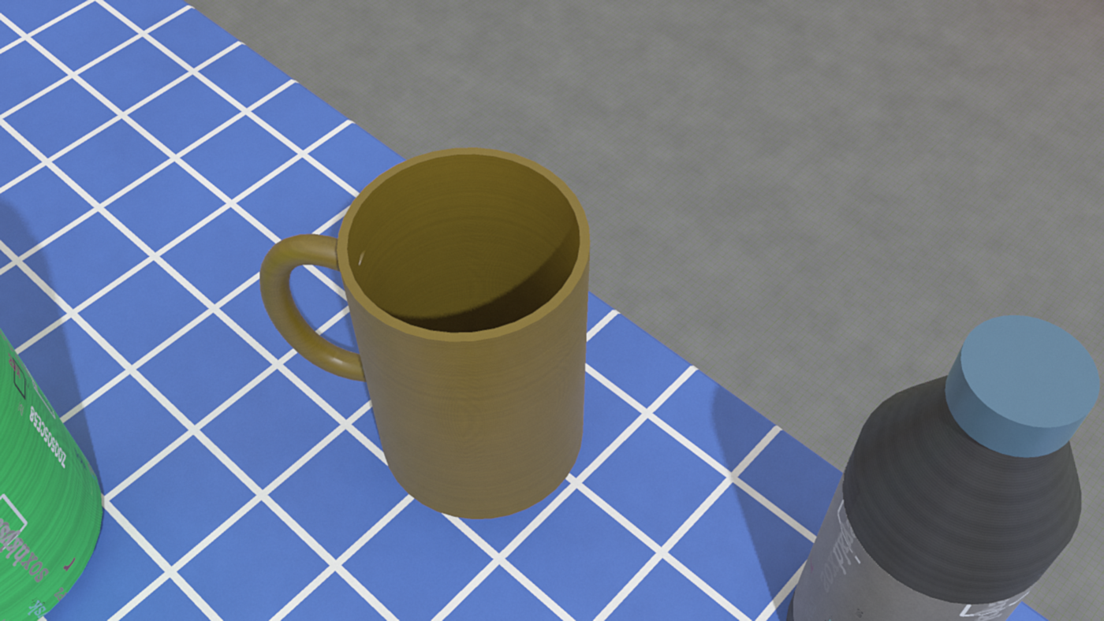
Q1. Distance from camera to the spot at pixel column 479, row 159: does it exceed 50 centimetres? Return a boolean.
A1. false

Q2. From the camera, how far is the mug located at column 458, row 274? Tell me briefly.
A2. I'd estimate 41.5 centimetres.

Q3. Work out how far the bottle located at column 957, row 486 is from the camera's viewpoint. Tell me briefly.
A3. It's 27.2 centimetres away.

